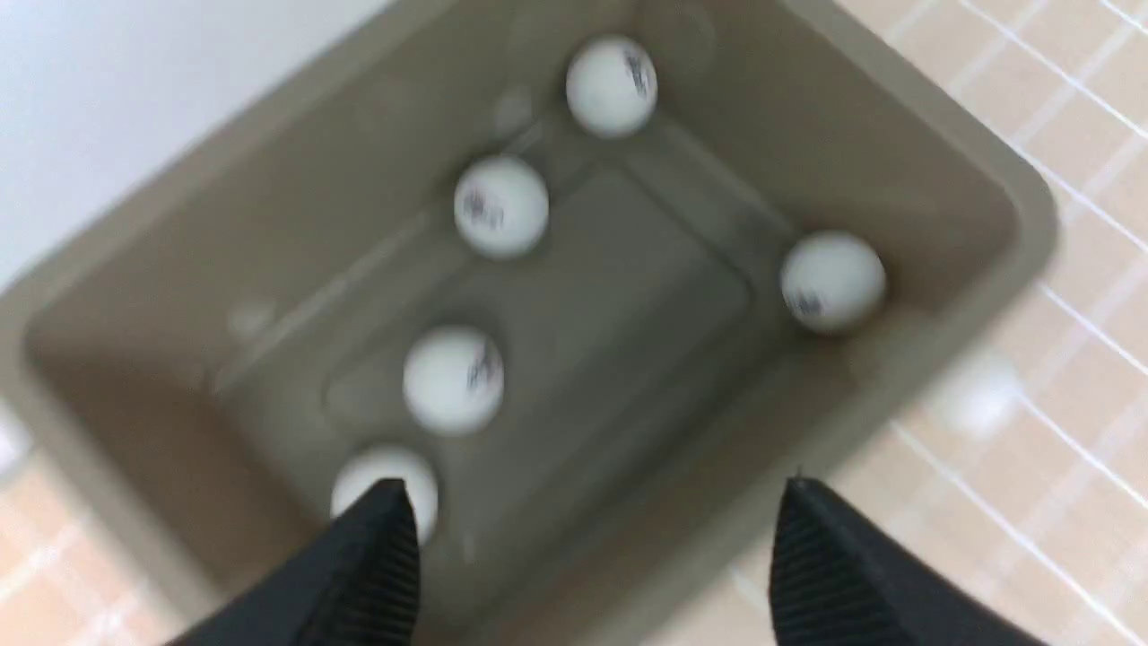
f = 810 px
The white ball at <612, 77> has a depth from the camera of 34.3 centimeters.
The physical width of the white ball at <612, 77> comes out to 3.9 centimeters.
